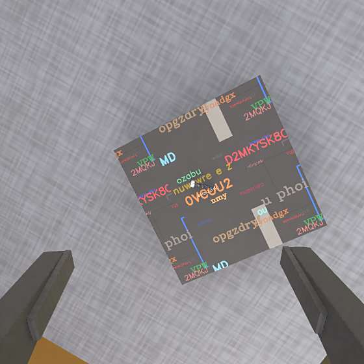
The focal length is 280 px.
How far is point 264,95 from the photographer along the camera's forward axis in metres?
0.225

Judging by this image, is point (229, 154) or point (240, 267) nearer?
point (229, 154)

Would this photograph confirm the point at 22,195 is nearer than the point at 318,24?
No

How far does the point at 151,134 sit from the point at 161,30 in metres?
0.112

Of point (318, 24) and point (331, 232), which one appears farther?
point (331, 232)

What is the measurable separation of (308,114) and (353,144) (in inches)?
2.03

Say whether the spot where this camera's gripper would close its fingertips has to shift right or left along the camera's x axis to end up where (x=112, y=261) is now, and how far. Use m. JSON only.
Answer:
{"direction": "left", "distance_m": 0.077}

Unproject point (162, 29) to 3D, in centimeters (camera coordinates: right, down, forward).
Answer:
(-1.9, -14.8, 27.2)

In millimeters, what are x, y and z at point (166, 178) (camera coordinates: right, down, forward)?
(-13, -3, 243)

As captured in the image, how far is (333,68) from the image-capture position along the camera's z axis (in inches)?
10.31

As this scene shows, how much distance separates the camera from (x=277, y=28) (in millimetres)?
261

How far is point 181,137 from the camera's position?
0.237 meters

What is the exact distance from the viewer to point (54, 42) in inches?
11.18

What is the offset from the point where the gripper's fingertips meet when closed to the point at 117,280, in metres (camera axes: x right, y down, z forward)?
(-0.072, 0.087, 0.226)

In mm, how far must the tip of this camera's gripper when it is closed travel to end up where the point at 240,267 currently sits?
229

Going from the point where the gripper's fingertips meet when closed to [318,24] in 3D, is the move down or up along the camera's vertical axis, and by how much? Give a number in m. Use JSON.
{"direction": "up", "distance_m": 0.169}

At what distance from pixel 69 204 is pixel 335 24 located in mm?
319

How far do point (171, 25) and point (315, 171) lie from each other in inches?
7.90

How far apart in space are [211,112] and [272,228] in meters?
0.112

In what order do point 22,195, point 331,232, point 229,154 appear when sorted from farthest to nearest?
1. point 22,195
2. point 331,232
3. point 229,154

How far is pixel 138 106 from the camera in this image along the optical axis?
285 mm

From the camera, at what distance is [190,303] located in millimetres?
311

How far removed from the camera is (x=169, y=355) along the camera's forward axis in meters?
0.324

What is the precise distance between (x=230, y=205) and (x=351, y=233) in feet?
0.457

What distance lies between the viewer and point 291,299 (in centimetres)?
29.9

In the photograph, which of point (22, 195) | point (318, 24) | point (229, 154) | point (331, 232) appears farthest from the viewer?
point (22, 195)

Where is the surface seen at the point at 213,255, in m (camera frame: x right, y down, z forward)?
(0.028, 0.066, 0.249)
